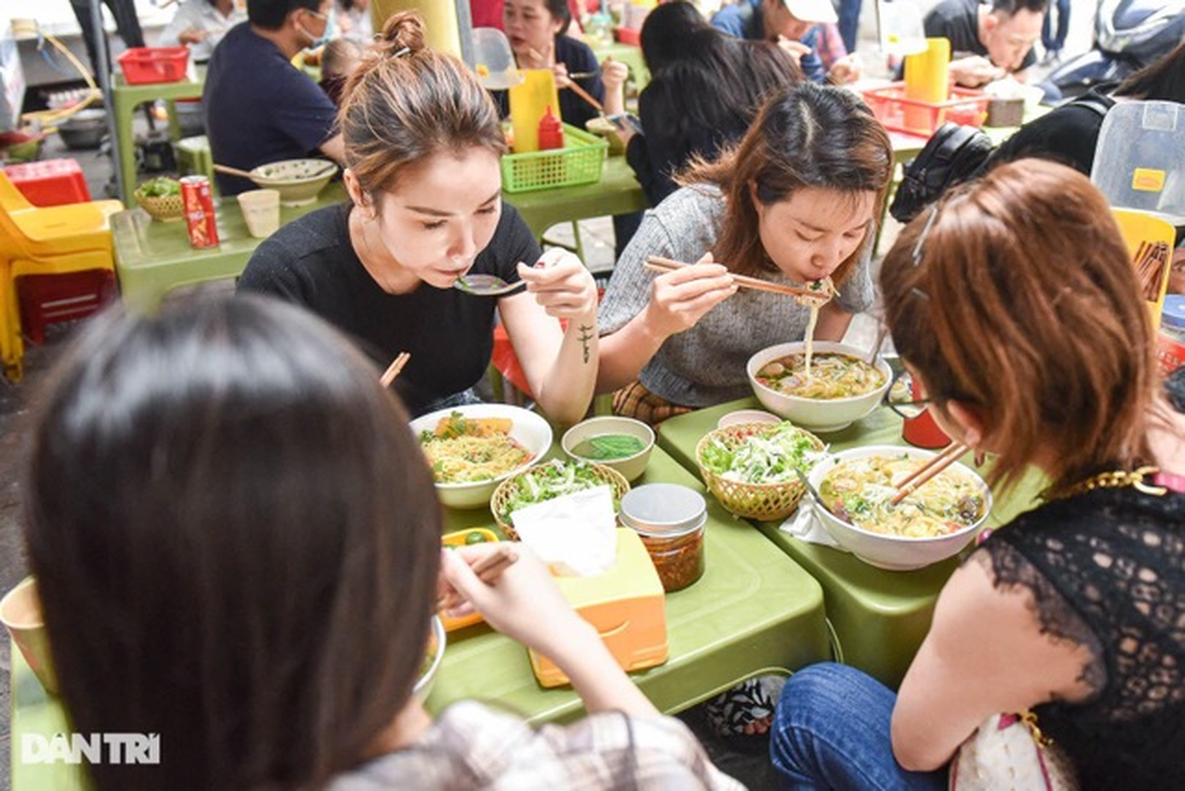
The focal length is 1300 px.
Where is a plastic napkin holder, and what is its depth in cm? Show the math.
Location: (617, 610)
Opposite edges: (558, 686), (648, 554)
Size in pixels = √((648 − 558)² + (686 − 554)²) = 160 px
Physical size ≈ 15.7 cm
Depth = focal length × physical size / size in pixels = 1300 × 15.7 / 160 = 127.6 cm
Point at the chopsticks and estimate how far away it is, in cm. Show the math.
Location: (737, 278)
Opposite edges: (647, 260), (821, 297)
Size in pixels = √((821 − 647)² + (297 − 260)²) = 178 px
Physical size ≈ 23.0 cm
Depth = focal length × physical size / size in pixels = 1300 × 23.0 / 178 = 168.0 cm
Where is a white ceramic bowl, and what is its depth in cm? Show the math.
Location: (893, 543)
Opposite edges: (808, 478), (967, 543)
Size in pixels = √((967 − 808)² + (543 − 478)²) = 172 px
Physical size ≈ 18.1 cm
Depth = focal length × physical size / size in pixels = 1300 × 18.1 / 172 = 136.8 cm
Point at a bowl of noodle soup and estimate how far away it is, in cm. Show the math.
Location: (906, 519)
Opposite edges: (815, 489), (982, 521)
Size in pixels = √((982 − 815)² + (521 − 489)²) = 170 px
Physical size ≈ 18.7 cm
Depth = focal length × physical size / size in pixels = 1300 × 18.7 / 170 = 143.0 cm
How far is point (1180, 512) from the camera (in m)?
1.132
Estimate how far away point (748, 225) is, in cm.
182.8
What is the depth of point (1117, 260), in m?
1.150
